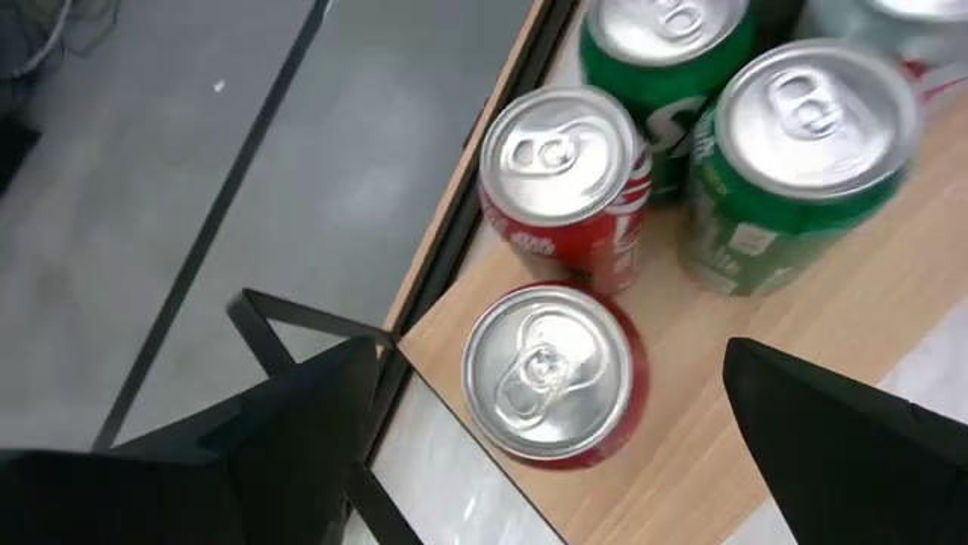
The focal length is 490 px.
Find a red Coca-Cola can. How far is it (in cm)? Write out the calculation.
Location: (566, 156)
Opposite edges: (552, 259), (578, 88)
Span in pixels = √((578 − 552)² + (259 − 88)²) = 173 px
Real span ≈ 6.0 cm
Depth = focal length × real span ÷ span in pixels = 490 × 6.0 ÷ 173 = 17.0 cm
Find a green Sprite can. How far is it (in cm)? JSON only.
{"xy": [808, 135], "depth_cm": 14.6}
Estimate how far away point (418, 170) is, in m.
1.353
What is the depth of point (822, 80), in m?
0.148
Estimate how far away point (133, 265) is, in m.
1.571
